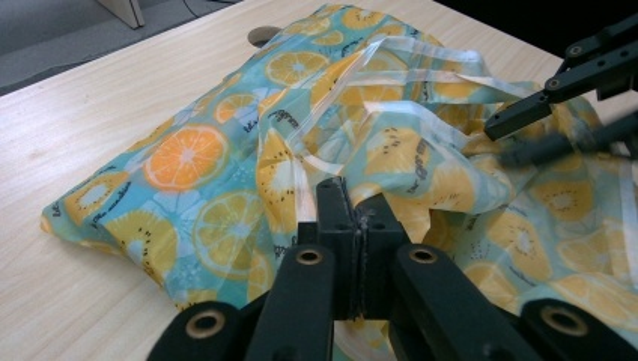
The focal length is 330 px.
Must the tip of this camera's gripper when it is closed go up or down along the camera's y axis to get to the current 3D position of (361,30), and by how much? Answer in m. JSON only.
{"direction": "up", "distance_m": 0.144}

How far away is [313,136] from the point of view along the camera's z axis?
162 mm

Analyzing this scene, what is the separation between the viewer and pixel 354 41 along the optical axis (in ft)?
0.944

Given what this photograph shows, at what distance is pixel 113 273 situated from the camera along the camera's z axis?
0.671 feet

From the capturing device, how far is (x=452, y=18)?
47.8cm

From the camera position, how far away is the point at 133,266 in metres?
0.209

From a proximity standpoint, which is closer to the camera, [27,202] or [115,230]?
[115,230]

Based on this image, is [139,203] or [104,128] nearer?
[139,203]

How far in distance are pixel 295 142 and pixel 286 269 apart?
3.94 inches

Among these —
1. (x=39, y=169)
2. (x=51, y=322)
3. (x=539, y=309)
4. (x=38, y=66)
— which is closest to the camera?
(x=539, y=309)

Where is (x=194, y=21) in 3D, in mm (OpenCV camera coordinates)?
(-150, -192, 392)

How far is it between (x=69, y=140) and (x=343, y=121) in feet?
0.778

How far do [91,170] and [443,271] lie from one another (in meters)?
0.272

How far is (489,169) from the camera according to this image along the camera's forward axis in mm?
207

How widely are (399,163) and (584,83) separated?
15.3 cm

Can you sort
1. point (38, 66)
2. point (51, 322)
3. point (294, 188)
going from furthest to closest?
1. point (38, 66)
2. point (51, 322)
3. point (294, 188)

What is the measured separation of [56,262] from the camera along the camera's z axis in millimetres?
205

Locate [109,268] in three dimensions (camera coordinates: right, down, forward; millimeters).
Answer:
(-134, 56, 206)

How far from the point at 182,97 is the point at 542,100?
0.290 meters

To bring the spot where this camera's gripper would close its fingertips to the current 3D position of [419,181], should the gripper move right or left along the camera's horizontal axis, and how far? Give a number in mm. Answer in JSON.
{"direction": "right", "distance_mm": 27}

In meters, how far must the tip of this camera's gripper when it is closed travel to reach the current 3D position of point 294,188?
0.032

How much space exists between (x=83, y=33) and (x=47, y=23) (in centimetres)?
17.4

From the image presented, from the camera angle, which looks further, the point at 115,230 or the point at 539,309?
the point at 115,230

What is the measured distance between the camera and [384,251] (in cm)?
8.1

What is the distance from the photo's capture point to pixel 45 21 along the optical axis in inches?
56.91

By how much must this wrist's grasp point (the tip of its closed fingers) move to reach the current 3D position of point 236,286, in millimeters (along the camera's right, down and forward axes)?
(-52, 47, 53)

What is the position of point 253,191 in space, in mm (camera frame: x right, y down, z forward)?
(-38, 6, 190)
